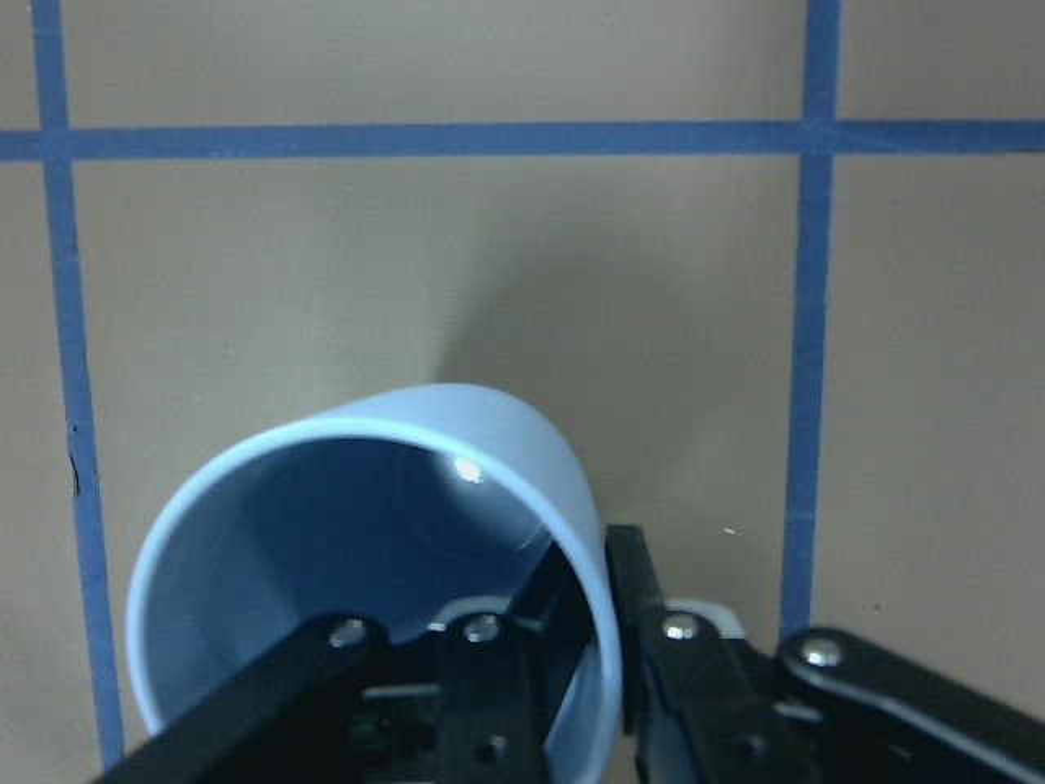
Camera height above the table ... 23.9 cm
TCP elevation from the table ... 8.7 cm
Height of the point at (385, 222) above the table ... 0.0 cm
